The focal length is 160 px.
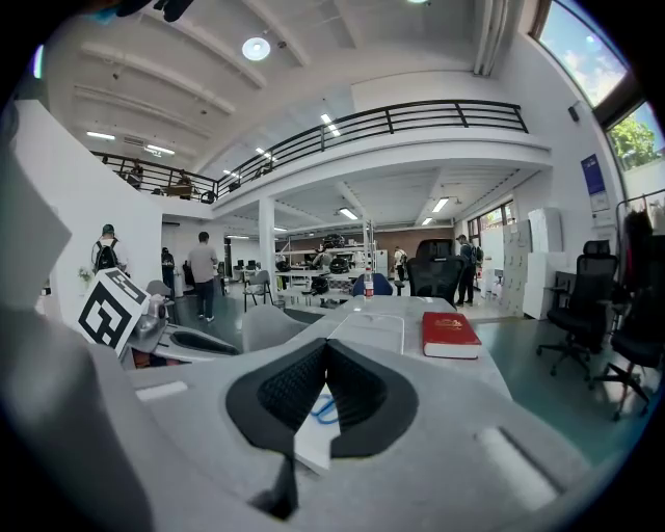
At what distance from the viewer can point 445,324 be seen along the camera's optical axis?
1.569 feet

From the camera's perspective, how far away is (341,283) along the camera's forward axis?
11.173 ft

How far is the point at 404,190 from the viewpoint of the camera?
133.53 inches

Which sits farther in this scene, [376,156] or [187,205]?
[187,205]

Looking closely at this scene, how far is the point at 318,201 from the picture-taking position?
158.71 inches

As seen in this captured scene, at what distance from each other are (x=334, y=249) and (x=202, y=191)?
5037mm

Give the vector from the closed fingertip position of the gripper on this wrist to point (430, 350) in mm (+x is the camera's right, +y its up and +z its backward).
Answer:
(309, -210, -281)

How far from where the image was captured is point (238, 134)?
3.622m

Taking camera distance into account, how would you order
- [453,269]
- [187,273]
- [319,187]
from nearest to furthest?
[453,269] → [319,187] → [187,273]

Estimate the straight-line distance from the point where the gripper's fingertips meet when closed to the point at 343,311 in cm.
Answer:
79.2

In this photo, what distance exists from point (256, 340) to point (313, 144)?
11.052ft

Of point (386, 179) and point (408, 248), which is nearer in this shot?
point (386, 179)

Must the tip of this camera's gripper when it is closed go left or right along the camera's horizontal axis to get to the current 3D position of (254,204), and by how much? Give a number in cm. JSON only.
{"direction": "left", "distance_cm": 176.6}

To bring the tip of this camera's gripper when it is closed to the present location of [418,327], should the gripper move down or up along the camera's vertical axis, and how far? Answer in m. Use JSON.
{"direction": "down", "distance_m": 0.220}

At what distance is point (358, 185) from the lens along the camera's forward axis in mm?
3253

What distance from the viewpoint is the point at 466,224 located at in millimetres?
3850

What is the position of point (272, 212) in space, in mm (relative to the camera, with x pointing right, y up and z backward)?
(-1222, 1086, -3192)

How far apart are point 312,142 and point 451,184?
315.1 cm

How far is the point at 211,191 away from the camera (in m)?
4.123

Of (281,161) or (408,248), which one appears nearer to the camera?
(281,161)

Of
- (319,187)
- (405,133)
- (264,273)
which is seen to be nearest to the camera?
(405,133)

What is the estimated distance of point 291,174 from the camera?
2676mm

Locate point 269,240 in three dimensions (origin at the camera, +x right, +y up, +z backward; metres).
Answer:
(-1.228, 0.459, -3.092)

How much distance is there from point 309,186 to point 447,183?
2.981m

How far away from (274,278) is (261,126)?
423.0 centimetres

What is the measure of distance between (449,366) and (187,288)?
6163mm

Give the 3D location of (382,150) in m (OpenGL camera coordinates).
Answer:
(0.803, 1.701, -2.008)
